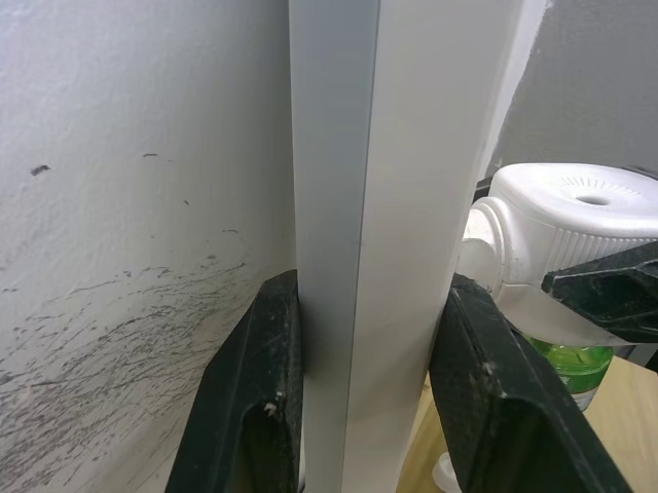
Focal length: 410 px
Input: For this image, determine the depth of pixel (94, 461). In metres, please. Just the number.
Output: 0.110
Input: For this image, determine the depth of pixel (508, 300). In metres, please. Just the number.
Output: 0.118
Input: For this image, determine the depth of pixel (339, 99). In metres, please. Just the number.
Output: 0.059
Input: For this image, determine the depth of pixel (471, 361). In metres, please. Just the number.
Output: 0.065
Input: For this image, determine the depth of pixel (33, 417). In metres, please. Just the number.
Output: 0.090
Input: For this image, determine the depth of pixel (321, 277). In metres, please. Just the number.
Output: 0.073
